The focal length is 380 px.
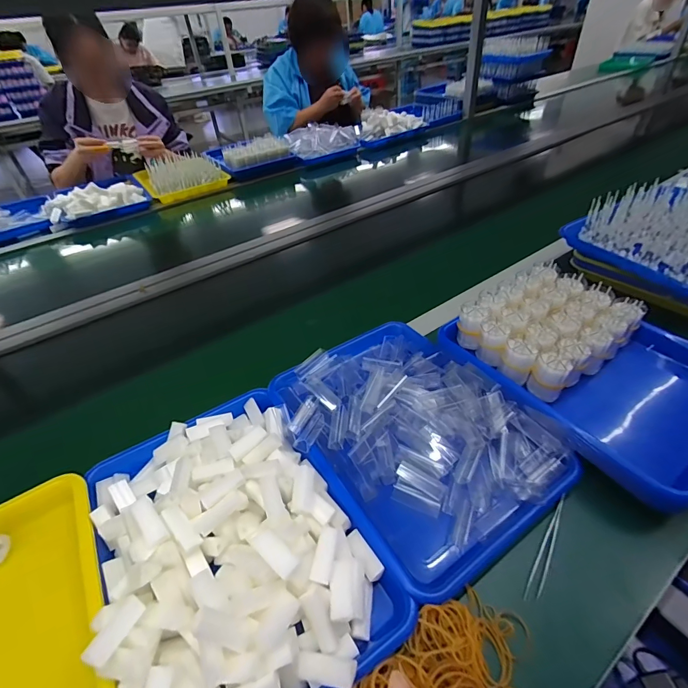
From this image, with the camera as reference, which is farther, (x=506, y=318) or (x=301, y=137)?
(x=301, y=137)

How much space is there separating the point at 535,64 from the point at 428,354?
2.330 m

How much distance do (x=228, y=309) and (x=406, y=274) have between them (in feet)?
2.395

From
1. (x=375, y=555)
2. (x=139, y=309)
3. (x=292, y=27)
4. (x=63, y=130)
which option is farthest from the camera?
(x=292, y=27)

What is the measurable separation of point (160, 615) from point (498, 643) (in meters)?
0.293

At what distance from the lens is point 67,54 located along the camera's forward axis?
126.5 cm

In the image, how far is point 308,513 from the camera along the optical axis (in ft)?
1.262

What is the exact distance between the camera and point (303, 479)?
0.401 m

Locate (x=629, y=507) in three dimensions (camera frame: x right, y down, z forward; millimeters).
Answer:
(310, 177, 412)

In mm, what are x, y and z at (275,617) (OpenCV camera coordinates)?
(-55, 223, 309)

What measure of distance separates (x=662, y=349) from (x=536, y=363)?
220 mm

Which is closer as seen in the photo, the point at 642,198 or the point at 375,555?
the point at 375,555

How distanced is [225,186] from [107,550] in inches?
46.91

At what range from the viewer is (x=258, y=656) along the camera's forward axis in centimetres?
28.7

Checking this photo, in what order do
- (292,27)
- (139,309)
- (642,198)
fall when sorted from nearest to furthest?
(642,198)
(139,309)
(292,27)

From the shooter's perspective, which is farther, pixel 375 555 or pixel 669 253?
pixel 669 253

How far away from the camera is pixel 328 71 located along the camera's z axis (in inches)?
72.66

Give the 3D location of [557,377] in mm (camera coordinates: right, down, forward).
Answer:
(257, 40, 458)

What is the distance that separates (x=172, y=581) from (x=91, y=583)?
8.1cm

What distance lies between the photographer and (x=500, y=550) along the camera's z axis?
0.383 metres

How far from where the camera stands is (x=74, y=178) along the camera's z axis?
144.4 cm

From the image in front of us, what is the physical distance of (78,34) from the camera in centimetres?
122.1

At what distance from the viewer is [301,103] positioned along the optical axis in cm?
181.8
